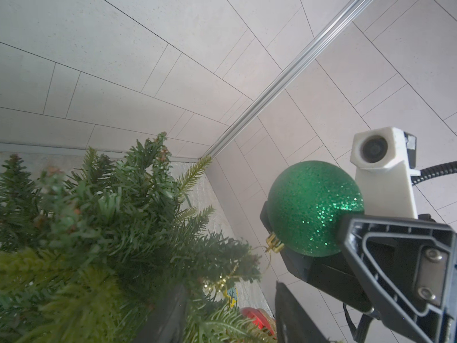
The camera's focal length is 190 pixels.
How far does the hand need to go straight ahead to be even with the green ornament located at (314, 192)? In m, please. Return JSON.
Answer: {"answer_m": 0.029}
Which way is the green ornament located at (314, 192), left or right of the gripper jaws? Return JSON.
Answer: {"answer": "right"}
